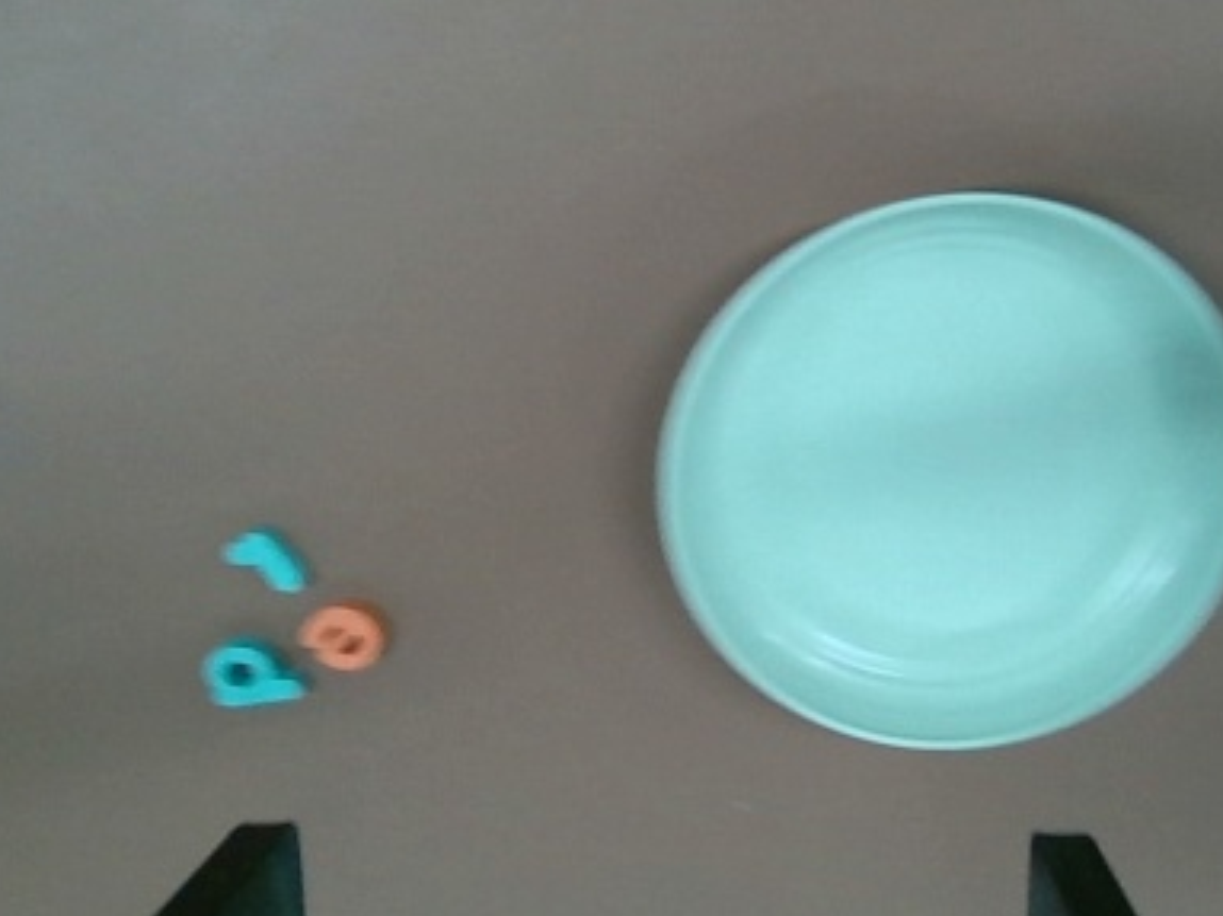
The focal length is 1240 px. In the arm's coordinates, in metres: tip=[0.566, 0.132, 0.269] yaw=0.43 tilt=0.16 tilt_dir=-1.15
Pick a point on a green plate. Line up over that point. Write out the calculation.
Green plate: pixel (959, 451)
Going straight down, the gripper lands at: (718, 380)
Error right in the image ≈ 0.082 m
Error up in the image ≈ -0.031 m
Image right, in the arm's axes = (cos(yaw), sin(yaw)) = (cos(0.43), sin(0.43)) = (0.909, 0.417)
Image up, in the arm's axes = (-sin(yaw), cos(yaw)) = (-0.417, 0.909)
Move = error right × image right + error up × image up = 0.082 × (0.909, 0.417) + (-0.031) × (-0.417, 0.909) = (0.087, 0.006) m
New position = tip + move = (0.566, 0.132) + (0.087, 0.006) = (0.653, 0.138) m
Distance to move = √(0.087² + 0.006²) = 0.087 m
Lined up before the move (within 0.02 m)? 0.087 ≥ 0.02, so no
